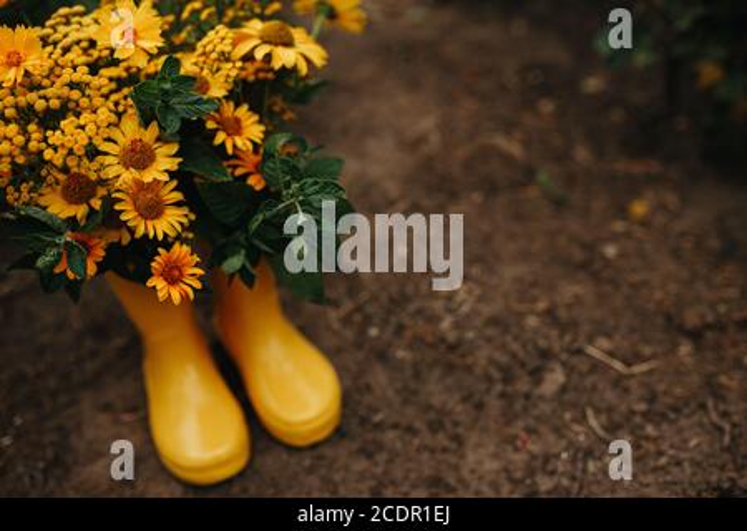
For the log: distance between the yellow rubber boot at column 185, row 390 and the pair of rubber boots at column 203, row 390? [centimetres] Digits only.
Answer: 1.6
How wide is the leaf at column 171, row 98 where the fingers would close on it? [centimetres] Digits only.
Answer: 5.3
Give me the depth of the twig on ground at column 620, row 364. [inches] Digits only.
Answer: 44.5
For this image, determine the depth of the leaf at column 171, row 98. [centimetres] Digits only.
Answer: 86.8
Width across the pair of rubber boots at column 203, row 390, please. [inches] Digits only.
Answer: 7.3
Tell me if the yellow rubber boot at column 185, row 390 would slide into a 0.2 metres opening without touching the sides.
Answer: yes
